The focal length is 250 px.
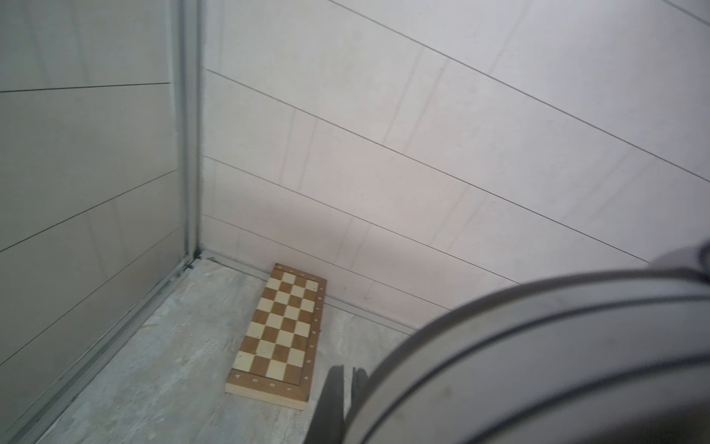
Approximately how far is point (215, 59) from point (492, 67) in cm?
39.6

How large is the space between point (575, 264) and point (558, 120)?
0.875ft

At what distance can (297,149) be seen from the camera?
1.398 feet

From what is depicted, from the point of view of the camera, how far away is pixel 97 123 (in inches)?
11.37

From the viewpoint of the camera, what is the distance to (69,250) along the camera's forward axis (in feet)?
1.005

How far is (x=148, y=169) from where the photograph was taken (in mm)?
380

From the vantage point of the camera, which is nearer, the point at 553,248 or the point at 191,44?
the point at 191,44

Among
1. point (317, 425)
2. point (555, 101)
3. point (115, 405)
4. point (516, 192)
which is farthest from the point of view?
point (516, 192)

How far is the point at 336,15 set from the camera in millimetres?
328

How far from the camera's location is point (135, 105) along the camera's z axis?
32.5cm

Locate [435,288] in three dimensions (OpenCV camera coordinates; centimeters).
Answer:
(20.0, 10.7, 54.1)

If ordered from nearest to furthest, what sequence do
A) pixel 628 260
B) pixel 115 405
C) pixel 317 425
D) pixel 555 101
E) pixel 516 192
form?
pixel 317 425
pixel 115 405
pixel 555 101
pixel 516 192
pixel 628 260

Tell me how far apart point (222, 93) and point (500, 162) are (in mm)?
453

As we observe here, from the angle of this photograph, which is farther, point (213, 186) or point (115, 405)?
point (213, 186)

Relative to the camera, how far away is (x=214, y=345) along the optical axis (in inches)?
15.94

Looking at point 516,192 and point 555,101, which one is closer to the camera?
point 555,101

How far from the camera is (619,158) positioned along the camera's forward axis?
1.196 ft

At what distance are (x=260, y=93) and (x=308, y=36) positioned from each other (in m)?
0.105

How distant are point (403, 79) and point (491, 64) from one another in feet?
0.375

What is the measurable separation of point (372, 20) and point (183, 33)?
0.256 m

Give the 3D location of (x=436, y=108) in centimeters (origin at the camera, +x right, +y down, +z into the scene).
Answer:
(13.8, -17.6, 36.7)

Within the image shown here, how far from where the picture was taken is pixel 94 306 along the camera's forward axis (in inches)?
14.48

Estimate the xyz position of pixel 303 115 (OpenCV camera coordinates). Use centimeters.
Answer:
(-6.5, -17.9, 39.7)
